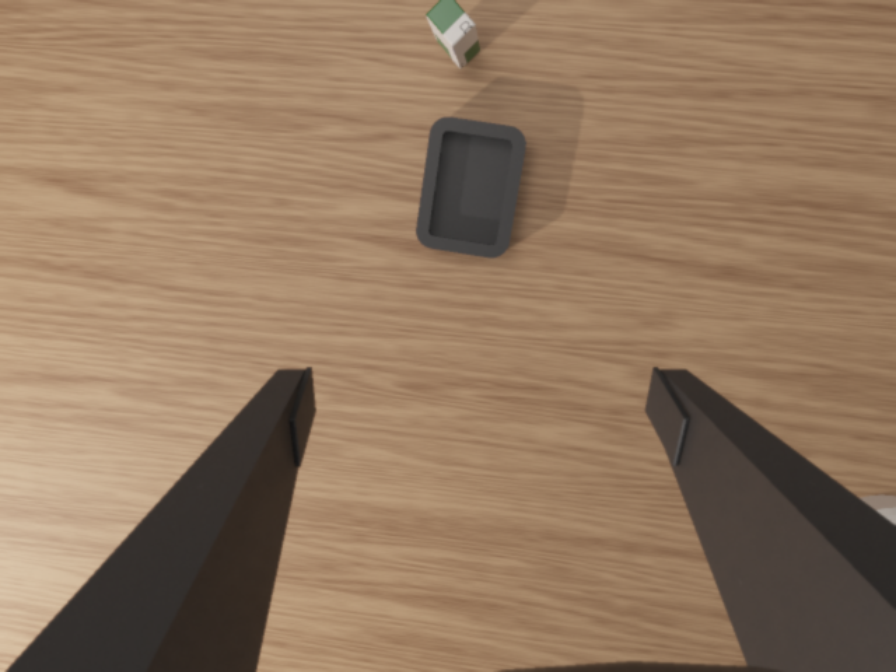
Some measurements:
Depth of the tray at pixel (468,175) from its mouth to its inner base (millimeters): 10
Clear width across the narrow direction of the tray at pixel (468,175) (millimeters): 40
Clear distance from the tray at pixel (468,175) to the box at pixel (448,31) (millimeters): 29
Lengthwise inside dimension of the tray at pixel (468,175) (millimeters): 60
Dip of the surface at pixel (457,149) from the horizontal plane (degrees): 0
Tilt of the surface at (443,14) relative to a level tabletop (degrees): 0
